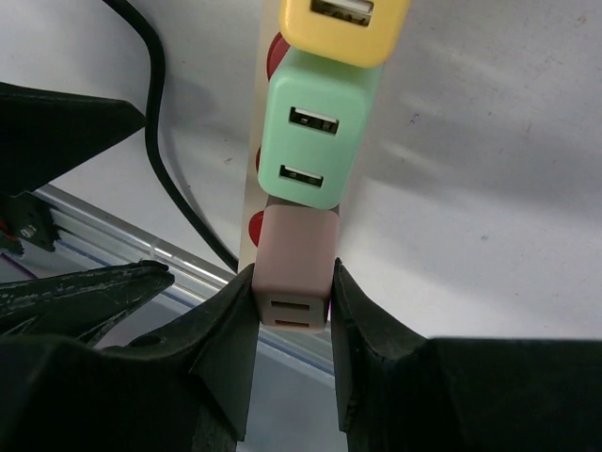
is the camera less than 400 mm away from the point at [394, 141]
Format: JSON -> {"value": true}
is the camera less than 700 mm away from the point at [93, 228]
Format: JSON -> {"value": true}
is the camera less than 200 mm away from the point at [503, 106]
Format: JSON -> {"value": true}
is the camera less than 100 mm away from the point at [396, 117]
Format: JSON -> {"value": false}
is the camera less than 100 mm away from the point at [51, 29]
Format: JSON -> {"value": false}
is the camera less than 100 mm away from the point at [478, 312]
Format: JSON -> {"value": false}
